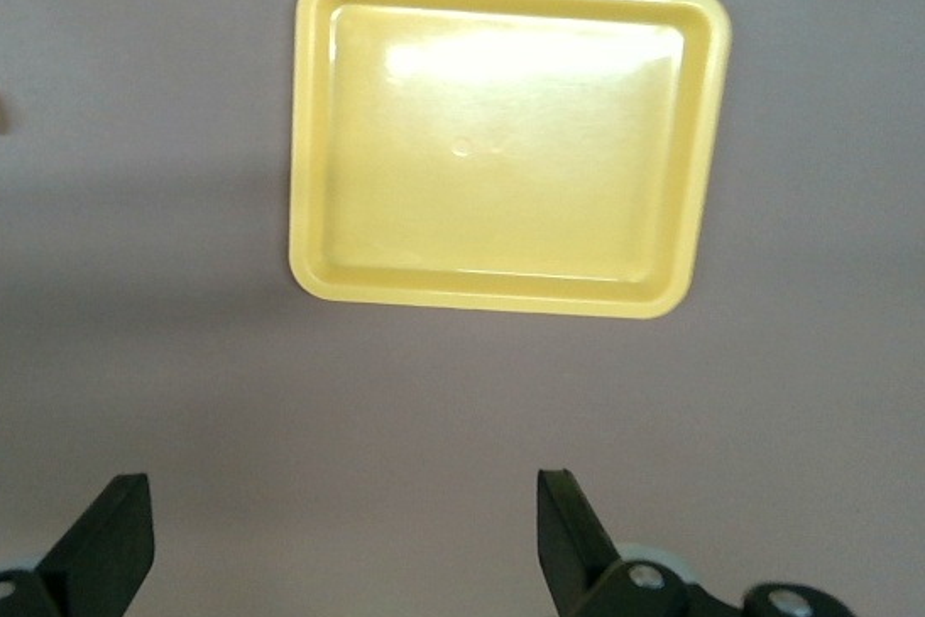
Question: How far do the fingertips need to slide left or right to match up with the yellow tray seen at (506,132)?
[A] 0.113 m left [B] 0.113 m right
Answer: [B] 0.113 m right

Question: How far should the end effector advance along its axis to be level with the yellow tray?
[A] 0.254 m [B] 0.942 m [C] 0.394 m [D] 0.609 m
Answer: [C] 0.394 m

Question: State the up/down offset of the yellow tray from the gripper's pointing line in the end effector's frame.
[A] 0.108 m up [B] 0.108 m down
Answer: [A] 0.108 m up

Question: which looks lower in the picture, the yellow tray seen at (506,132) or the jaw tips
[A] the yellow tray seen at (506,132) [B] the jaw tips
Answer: [B] the jaw tips

